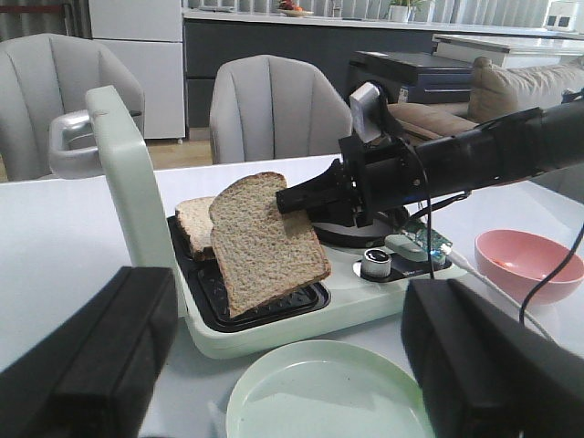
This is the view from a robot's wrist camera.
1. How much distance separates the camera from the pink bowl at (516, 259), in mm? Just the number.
645
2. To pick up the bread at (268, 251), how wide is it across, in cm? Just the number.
9.8
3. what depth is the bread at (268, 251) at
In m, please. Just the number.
0.438
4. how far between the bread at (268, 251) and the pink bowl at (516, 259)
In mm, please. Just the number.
402
